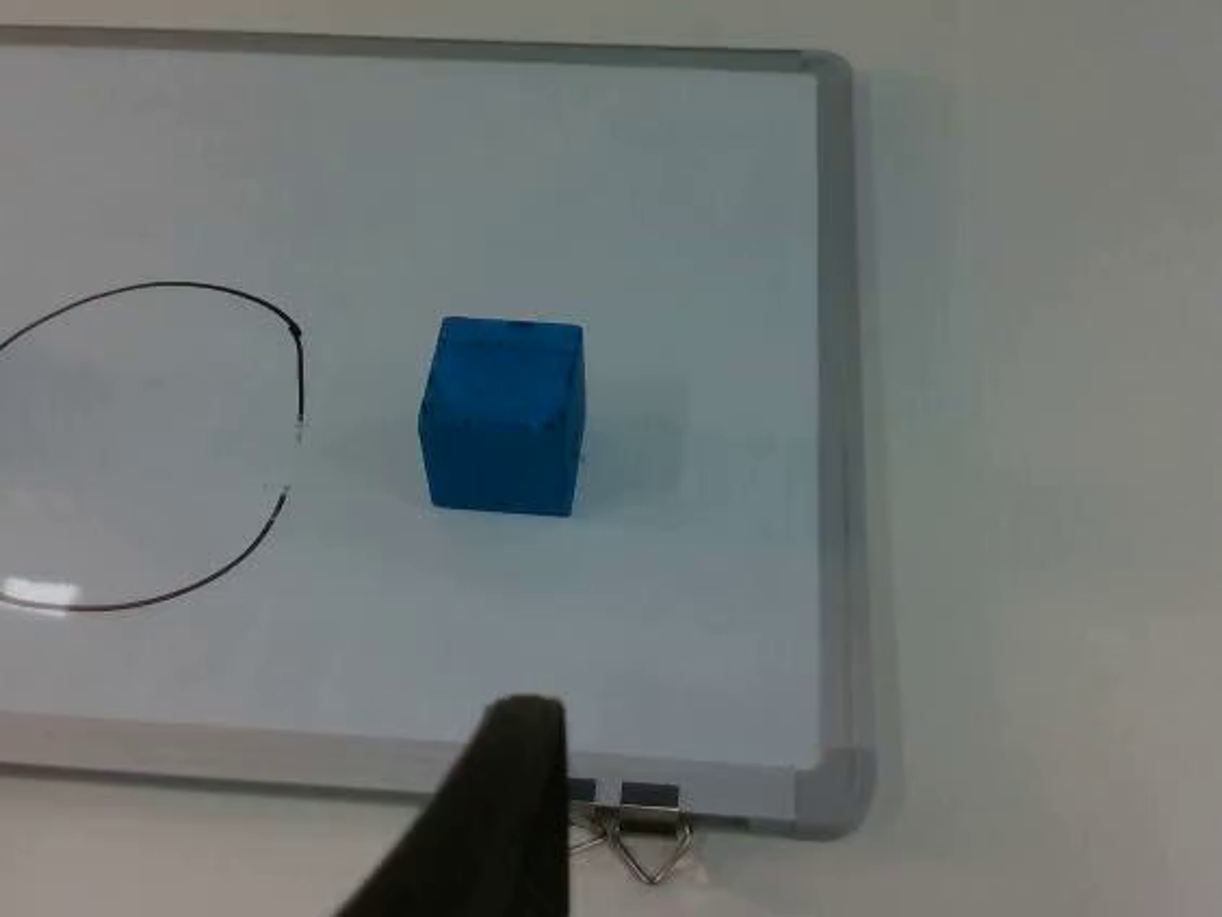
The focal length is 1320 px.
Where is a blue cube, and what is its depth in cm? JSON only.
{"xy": [505, 417], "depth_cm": 43.4}
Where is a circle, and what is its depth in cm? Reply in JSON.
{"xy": [107, 449], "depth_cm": 49.5}
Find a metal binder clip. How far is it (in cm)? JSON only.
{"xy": [646, 831], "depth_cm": 39.7}
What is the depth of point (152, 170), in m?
0.60
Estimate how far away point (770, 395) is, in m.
0.51
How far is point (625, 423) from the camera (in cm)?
49.8
